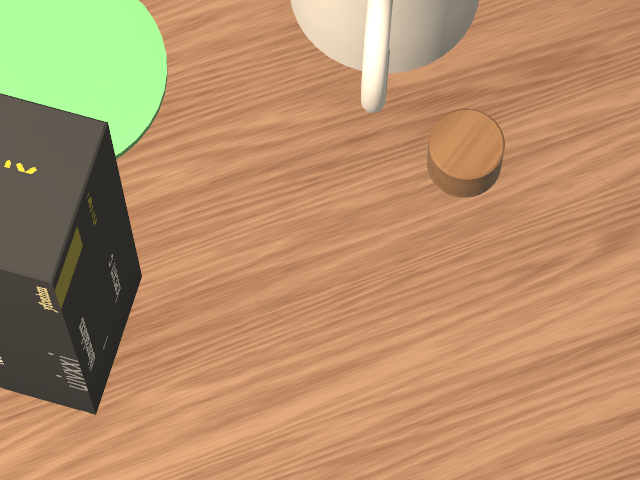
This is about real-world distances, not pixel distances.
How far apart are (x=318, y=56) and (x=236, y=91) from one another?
0.038 meters

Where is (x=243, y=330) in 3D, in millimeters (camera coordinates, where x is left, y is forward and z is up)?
(31, 996, -37)

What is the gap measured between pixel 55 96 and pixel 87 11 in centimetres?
4.1

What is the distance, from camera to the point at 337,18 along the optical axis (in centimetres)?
99.5

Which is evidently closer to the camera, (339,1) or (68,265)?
(68,265)

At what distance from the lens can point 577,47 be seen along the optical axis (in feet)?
3.407

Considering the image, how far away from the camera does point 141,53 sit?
1033mm

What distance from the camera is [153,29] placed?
1037 millimetres

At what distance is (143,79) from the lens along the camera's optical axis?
1.029 m

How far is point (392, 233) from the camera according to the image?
39.78 inches

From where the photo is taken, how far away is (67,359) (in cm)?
91.4

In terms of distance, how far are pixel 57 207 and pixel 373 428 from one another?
0.205m

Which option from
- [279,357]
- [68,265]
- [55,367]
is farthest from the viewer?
[279,357]

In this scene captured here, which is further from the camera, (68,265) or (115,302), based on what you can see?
(115,302)

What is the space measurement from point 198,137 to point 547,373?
0.582ft

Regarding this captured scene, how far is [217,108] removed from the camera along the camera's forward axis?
3.377ft

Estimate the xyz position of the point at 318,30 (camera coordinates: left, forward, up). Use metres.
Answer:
(0.001, 1.020, 0.088)

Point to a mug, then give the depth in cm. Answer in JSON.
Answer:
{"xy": [380, 20], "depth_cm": 95.0}
